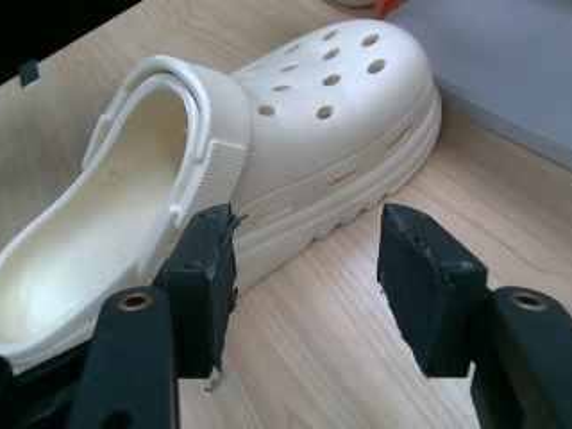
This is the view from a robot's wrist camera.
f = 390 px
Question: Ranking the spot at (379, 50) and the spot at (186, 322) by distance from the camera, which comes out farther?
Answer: The spot at (379, 50)

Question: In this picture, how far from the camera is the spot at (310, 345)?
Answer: 7.2 inches

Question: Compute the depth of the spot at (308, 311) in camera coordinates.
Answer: 7.6 inches

